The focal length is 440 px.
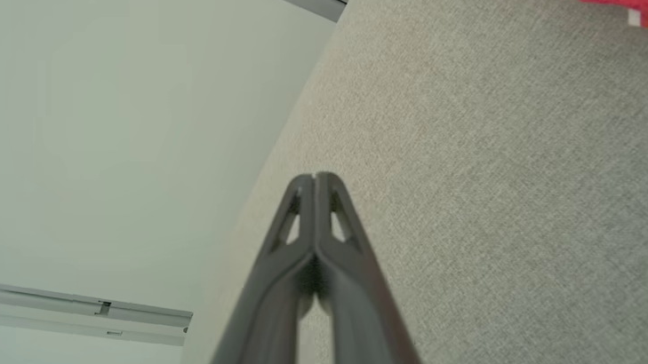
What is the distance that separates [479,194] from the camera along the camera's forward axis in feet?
0.71

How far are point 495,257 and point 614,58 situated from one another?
9.5cm

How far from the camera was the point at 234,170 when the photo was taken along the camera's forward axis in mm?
1006

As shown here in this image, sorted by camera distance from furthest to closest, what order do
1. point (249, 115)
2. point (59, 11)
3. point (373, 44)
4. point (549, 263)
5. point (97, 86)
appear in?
1. point (249, 115)
2. point (97, 86)
3. point (59, 11)
4. point (373, 44)
5. point (549, 263)

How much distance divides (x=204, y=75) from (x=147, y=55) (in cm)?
11.1

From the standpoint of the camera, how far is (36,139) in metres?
0.85

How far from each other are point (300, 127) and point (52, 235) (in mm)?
876

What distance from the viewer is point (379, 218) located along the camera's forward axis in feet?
0.92

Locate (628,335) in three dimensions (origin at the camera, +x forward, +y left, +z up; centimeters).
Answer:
(15.5, -10.3, -5.2)

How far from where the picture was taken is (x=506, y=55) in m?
0.22

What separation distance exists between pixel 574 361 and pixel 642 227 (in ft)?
0.18

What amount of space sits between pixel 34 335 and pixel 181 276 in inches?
14.79

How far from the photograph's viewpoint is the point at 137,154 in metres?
0.93

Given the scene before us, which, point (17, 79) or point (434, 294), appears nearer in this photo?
point (434, 294)

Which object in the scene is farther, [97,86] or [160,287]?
[160,287]

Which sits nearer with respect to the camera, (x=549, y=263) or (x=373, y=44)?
(x=549, y=263)

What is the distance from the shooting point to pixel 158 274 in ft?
3.89

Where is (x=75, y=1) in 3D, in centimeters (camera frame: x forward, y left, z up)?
(70.1, 42.6, 30.9)

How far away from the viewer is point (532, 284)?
0.19m

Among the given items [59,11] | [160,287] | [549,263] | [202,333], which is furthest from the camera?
[160,287]

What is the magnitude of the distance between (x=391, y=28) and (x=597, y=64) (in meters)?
0.17

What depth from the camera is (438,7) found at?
0.28m

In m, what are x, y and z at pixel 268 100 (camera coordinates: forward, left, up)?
(0.903, 0.118, 0.170)
